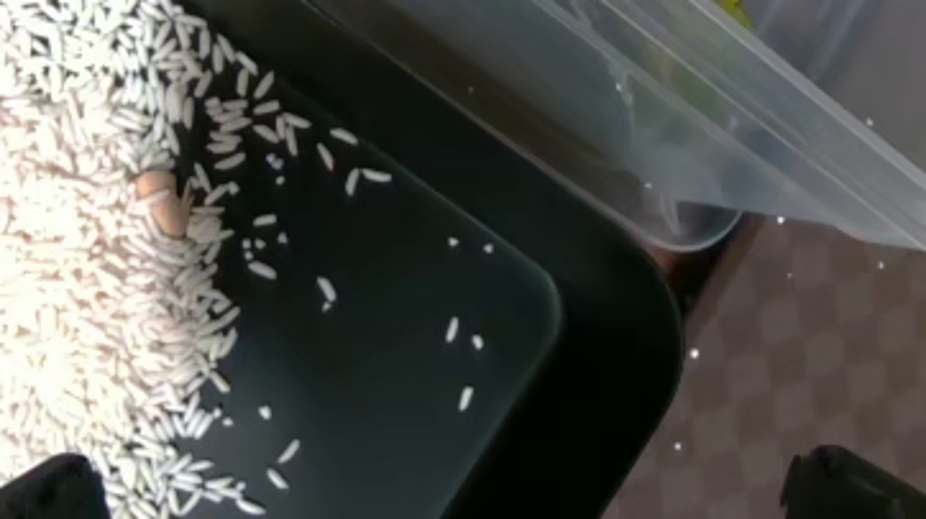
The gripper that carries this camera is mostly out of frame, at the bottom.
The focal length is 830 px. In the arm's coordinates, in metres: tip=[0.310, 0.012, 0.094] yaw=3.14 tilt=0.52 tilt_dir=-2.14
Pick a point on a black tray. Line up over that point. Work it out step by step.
Black tray: pixel (443, 504)
Where the gripper would land: (308, 337)
Gap right in the image ≈ 0.033 m
Gap up in the image ≈ -0.044 m
Image right, in the arm's axes = (cos(yaw), sin(yaw)) = (cos(3.14), sin(3.14)) = (-1.000, 0.002)
Image up, in the arm's axes = (-sin(yaw), cos(yaw)) = (-0.002, -1.000)
Move = gap right · image right + gap up · image up = 0.033 · (-1.000, 0.002) + (-0.044) · (-0.002, -1.000) = (-0.033, 0.044) m
Goal = tip + move = (0.310, 0.012) + (-0.033, 0.044) = (0.277, 0.056) m
Distance to move = √((-0.033)² + 0.044²) = 0.055 m
Already lined up (within 0.02 m)? 0.055 ≥ 0.02, so no
